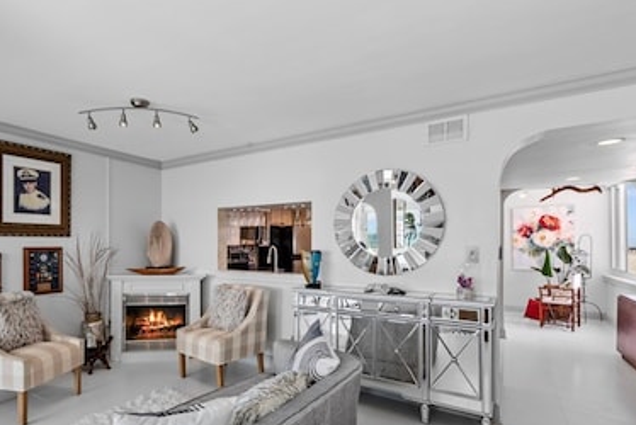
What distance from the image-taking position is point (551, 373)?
4628mm

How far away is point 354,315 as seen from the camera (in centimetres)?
347

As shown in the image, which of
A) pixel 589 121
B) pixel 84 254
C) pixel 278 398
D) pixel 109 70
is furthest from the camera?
pixel 84 254

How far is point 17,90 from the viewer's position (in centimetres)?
276

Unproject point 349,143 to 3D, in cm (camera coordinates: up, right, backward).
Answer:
(62, 24, -409)

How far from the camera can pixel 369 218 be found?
392 cm

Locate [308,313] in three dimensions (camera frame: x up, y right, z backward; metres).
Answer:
(-0.93, -0.11, -3.68)

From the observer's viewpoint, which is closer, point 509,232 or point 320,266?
point 320,266

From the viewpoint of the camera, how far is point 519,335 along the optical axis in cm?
656

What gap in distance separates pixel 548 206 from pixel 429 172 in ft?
19.2

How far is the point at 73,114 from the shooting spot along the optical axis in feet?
10.8

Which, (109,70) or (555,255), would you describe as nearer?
(109,70)

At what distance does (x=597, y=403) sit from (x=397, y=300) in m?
2.02

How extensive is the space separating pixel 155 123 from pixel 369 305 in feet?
7.52

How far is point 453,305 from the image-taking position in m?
3.19

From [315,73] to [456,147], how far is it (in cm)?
141

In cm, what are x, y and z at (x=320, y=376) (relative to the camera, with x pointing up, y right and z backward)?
(-86, 0, -208)

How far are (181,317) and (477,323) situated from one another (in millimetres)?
3006

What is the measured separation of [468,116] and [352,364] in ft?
7.64

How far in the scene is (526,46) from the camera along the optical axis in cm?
271

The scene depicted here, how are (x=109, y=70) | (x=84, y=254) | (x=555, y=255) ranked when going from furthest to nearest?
(x=555, y=255) → (x=84, y=254) → (x=109, y=70)

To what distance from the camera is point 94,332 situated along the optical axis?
378 cm

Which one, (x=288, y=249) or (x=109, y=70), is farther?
(x=288, y=249)
